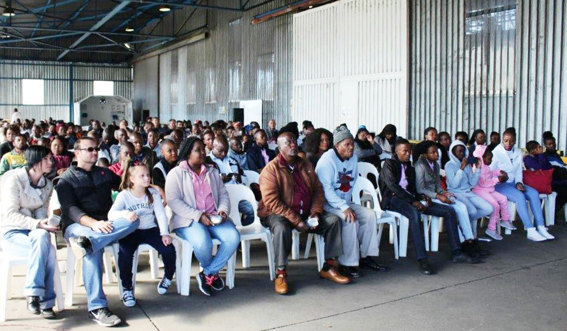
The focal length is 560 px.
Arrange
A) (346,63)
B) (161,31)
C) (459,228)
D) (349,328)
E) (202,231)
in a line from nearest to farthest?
1. (349,328)
2. (202,231)
3. (459,228)
4. (346,63)
5. (161,31)

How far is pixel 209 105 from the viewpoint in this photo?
64.1 feet

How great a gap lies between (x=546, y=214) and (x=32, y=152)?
19.3 feet

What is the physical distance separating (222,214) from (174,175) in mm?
505

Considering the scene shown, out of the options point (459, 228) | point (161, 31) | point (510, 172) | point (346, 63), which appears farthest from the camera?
point (161, 31)

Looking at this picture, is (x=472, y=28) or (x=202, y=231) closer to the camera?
(x=202, y=231)

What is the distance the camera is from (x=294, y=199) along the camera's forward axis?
4.80 meters

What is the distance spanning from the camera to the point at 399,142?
5516 millimetres

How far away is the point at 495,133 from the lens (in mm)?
8172

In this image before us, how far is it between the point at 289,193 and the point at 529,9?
579 cm

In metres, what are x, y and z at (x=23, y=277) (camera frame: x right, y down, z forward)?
(-2.24, 0.97, 4.81)

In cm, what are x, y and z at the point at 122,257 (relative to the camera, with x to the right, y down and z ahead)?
(-118, 67, 407)

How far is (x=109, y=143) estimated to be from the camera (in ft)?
28.2

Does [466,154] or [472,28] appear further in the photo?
[472,28]

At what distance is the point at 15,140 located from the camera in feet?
21.1

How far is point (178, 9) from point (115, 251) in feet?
64.3

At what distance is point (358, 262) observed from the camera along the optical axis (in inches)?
191

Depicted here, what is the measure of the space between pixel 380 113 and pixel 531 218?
5.06 metres

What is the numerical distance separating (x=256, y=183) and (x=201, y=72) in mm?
14783

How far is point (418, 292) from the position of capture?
440cm

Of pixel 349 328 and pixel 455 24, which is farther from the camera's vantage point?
pixel 455 24

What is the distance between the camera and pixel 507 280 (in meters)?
4.71

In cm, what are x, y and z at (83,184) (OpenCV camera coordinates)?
(-148, 14, 411)
